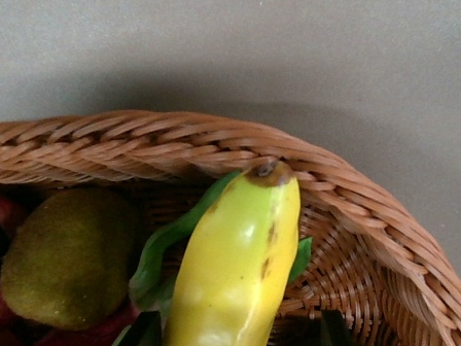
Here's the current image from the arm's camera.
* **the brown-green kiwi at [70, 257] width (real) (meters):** 0.050
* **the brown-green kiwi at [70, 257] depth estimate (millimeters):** 169
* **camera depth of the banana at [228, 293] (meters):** 0.126
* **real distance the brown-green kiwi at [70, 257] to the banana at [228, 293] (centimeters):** 8.4
